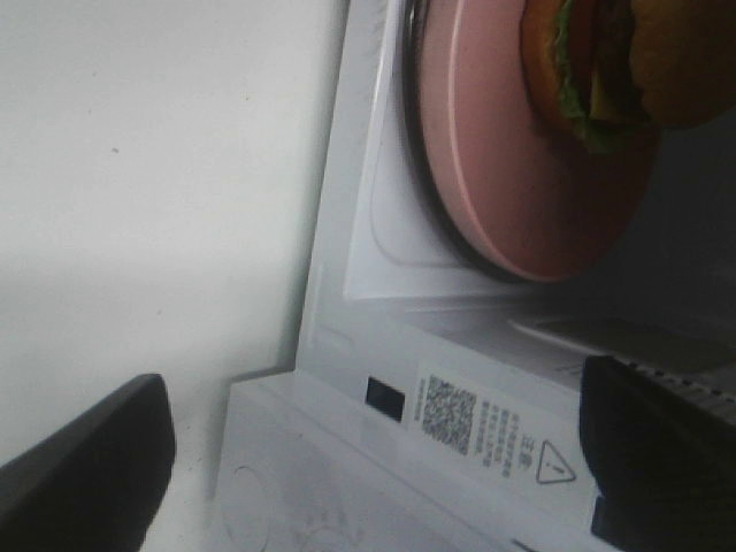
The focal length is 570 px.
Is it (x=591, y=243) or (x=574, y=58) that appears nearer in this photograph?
(x=574, y=58)

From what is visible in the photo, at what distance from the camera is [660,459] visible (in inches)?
3.64

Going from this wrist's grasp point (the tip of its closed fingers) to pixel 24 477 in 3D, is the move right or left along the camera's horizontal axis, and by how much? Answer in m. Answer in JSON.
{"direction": "left", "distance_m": 0.043}

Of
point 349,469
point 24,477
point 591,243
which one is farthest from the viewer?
point 591,243

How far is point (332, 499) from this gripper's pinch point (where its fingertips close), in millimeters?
92

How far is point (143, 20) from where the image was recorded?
0.694 ft

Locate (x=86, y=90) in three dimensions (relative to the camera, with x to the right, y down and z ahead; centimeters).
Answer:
(-9.8, -5.7, 20.2)

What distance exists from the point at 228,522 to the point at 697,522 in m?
0.204

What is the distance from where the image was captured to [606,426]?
4.26 inches

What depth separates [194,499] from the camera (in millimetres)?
271

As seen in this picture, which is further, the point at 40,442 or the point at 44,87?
the point at 44,87

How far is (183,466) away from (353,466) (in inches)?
4.21

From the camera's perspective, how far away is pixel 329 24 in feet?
0.860

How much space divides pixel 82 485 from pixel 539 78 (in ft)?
0.819

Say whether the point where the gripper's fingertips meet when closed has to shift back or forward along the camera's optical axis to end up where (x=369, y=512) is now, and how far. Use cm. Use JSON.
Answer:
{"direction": "forward", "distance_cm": 6.3}

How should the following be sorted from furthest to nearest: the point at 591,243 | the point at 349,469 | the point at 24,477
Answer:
1. the point at 591,243
2. the point at 349,469
3. the point at 24,477

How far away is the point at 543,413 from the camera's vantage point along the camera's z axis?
0.609 ft

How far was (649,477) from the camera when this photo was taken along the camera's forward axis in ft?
0.311

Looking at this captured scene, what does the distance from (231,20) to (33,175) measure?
0.096m

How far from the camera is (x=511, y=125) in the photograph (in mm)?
278

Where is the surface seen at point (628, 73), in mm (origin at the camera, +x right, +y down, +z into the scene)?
(112, -79, 251)

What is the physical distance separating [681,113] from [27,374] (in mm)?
281

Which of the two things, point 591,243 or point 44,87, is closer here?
point 44,87

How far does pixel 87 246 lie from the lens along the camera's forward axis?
0.213 metres

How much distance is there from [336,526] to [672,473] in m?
0.132

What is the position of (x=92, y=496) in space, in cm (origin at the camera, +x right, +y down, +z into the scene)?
(-4.3, 3.8, 9.1)

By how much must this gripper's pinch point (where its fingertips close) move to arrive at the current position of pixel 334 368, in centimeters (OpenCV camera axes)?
(-1.6, 2.0, 13.7)
